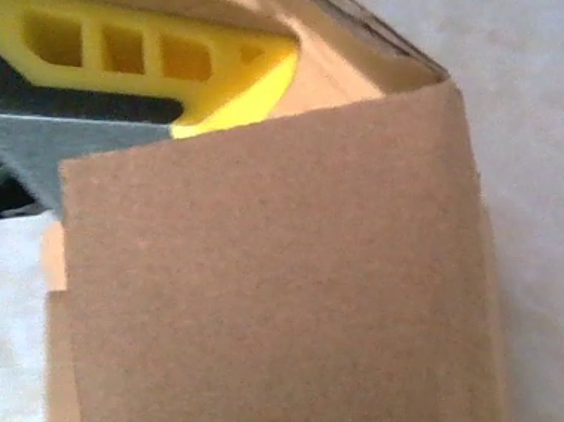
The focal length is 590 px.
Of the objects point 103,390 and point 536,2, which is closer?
point 103,390

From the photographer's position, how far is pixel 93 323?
0.064 meters

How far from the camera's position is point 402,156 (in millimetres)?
61

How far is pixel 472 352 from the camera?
62 millimetres

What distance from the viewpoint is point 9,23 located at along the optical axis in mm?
108

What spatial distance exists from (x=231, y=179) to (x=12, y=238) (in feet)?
1.221

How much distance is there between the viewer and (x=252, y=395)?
0.058 metres

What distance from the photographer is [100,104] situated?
109 mm

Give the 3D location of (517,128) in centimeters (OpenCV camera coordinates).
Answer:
(9.5, -3.4, 23.0)

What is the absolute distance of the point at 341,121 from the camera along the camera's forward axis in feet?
0.203

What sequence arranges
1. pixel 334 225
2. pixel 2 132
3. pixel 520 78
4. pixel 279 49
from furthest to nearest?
1. pixel 520 78
2. pixel 279 49
3. pixel 2 132
4. pixel 334 225

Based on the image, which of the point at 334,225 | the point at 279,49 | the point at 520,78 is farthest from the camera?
the point at 520,78

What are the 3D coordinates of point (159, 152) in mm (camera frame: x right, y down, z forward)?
(-13, -6, 64)

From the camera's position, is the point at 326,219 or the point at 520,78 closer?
the point at 326,219

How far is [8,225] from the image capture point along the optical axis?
0.400 metres

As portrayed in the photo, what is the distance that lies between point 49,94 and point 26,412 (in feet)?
0.998

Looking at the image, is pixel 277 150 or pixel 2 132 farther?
pixel 2 132

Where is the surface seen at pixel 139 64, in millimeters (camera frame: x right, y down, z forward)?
(-27, -28, 120)

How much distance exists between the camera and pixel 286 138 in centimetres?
6.2

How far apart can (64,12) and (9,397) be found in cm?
31.8

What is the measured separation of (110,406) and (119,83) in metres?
0.068

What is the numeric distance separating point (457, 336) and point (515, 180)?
0.600 feet
